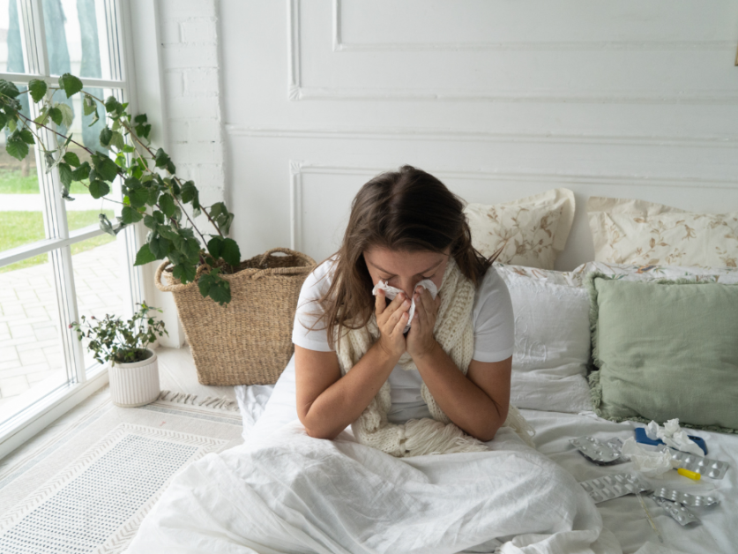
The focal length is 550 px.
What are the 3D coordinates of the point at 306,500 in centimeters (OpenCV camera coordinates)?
(-11, 38, 93)

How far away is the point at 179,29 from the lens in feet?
7.36

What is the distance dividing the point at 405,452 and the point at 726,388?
89 centimetres

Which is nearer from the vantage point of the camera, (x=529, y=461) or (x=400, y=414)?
(x=529, y=461)

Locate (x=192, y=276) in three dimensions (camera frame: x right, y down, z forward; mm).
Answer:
(-608, -2, 1907)

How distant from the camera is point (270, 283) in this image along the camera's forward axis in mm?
2041

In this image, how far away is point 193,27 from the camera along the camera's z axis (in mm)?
2228

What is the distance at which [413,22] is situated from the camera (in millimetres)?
2035

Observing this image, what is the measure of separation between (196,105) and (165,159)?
39 cm

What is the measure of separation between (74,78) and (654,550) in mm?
1901

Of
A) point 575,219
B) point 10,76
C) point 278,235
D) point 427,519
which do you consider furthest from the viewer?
point 278,235

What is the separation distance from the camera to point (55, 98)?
194 centimetres

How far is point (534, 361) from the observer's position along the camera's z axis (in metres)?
1.64

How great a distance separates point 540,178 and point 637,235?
0.41m

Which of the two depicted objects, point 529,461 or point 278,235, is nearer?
point 529,461

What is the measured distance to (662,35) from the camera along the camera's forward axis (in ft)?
6.03

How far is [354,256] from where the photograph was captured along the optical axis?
1.08m

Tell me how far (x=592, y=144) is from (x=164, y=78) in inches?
68.0

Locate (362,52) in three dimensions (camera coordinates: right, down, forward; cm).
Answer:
(-2, -86, 211)

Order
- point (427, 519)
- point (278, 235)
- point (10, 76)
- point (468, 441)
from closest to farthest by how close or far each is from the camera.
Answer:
point (427, 519), point (468, 441), point (10, 76), point (278, 235)

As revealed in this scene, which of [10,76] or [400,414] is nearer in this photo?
[400,414]

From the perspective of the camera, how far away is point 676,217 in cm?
182

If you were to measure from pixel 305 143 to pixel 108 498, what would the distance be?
1444 mm
